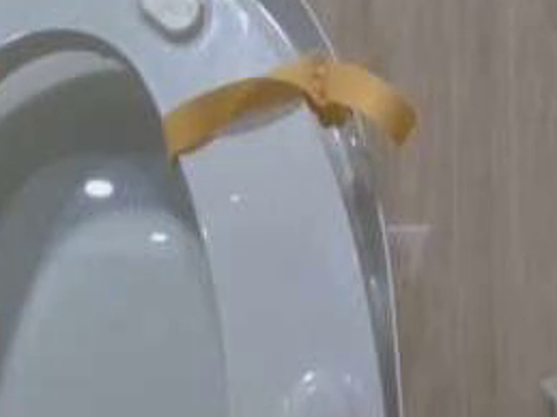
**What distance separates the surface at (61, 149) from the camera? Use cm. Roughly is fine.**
43

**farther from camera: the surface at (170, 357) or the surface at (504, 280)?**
surface at (504, 280)

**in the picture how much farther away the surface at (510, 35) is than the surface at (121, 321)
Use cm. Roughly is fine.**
26

